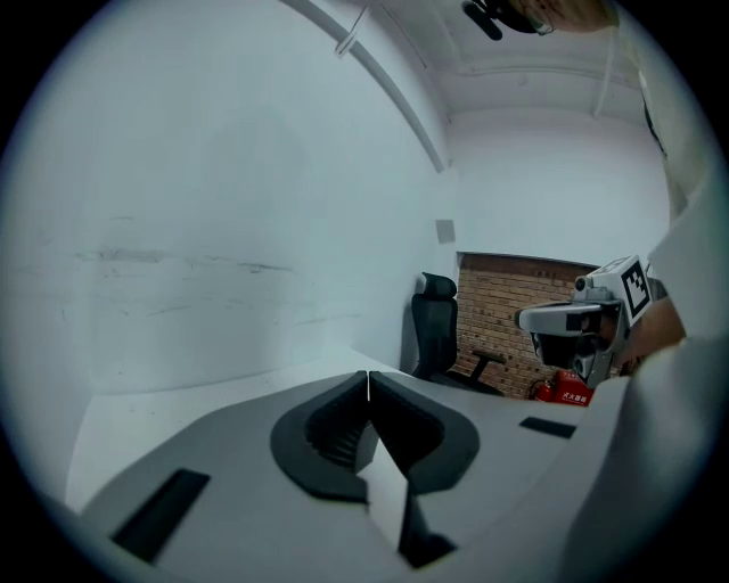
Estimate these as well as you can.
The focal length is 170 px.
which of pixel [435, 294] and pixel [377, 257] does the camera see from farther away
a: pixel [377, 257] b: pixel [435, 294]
b

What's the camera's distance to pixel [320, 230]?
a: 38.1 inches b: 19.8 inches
b

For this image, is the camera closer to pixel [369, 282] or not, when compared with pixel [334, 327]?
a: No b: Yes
a

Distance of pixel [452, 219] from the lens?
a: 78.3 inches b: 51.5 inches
b

